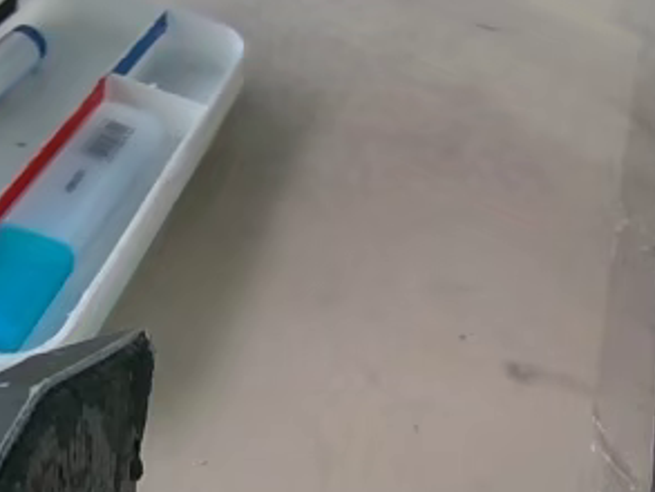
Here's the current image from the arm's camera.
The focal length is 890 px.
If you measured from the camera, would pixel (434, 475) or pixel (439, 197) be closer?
pixel (434, 475)
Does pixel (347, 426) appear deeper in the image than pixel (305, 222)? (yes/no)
no
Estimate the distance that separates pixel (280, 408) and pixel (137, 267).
5.8 centimeters
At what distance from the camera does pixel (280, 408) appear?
23.2 centimeters
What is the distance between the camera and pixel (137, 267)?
25.3 centimeters
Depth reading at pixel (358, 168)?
32.9 centimeters
